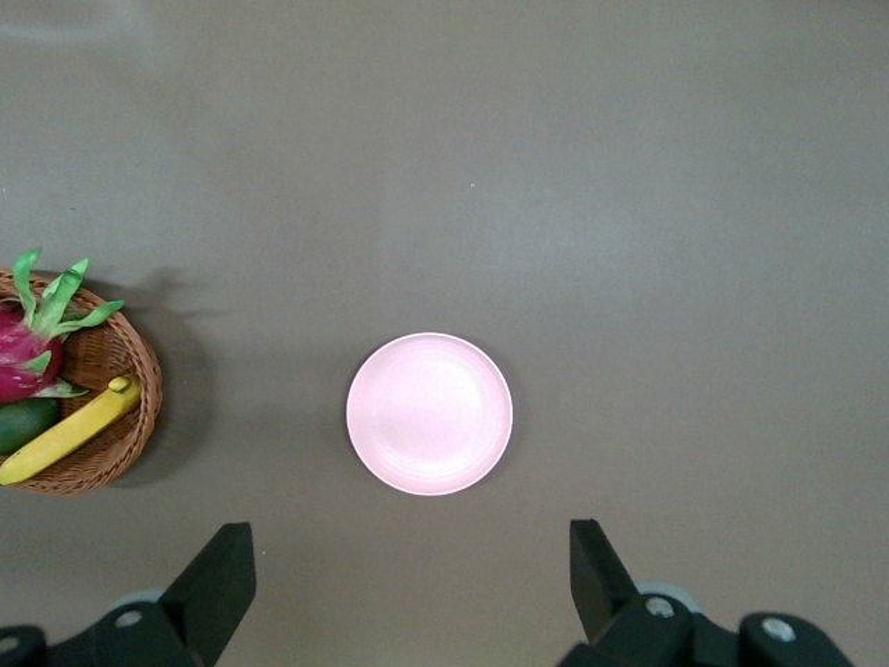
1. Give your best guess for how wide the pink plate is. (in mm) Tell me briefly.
The width across the pink plate works out to 195 millimetres.
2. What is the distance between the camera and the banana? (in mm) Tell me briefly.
Relative to the camera, the banana sits at a depth of 605 millimetres.
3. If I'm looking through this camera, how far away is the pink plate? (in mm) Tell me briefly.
From the lens, the pink plate is about 652 millimetres away.
